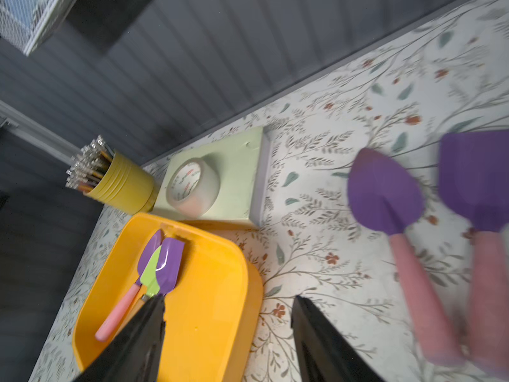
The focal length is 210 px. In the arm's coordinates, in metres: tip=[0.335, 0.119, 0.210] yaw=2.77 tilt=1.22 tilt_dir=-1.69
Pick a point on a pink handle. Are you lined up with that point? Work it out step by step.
Pink handle: at (434, 332)
Going straight down, the gripper lands at: (340, 346)
Offset right in the picture ≈ 0.080 m
Offset up in the picture ≈ 0.004 m
Picture right, in the arm's axes = (cos(yaw), sin(yaw)) = (cos(2.77), sin(2.77)) = (-0.932, 0.363)
Picture up, in the arm's axes = (-sin(yaw), cos(yaw)) = (-0.363, -0.932)
Move = offset right · picture right + offset up · picture up = 0.080 · (-0.932, 0.363) + 0.004 · (-0.363, -0.932) = (-0.076, 0.025) m
Goal = tip + move = (0.335, 0.119) + (-0.076, 0.025) = (0.259, 0.144) m
Distance to move = √((-0.076)² + 0.025²) = 0.080 m
Lined up (within 0.02 m)? 0.080 ≥ 0.02, so no
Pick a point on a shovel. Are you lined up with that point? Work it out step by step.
Shovel: at (385, 200)
Going straight down, the gripper lands at: (340, 346)
Offset right in the picture ≈ 0.093 m
Offset up in the picture ≈ 0.131 m
Picture right, in the arm's axes = (cos(yaw), sin(yaw)) = (cos(2.77), sin(2.77)) = (-0.932, 0.363)
Picture up, in the arm's axes = (-sin(yaw), cos(yaw)) = (-0.363, -0.932)
Move = offset right · picture right + offset up · picture up = 0.093 · (-0.932, 0.363) + 0.131 · (-0.363, -0.932) = (-0.134, -0.088) m
Goal = tip + move = (0.335, 0.119) + (-0.134, -0.088) = (0.201, 0.031) m
Distance to move = √((-0.134)² + (-0.088)²) = 0.160 m
Lined up (within 0.02 m)? 0.160 ≥ 0.02, so no
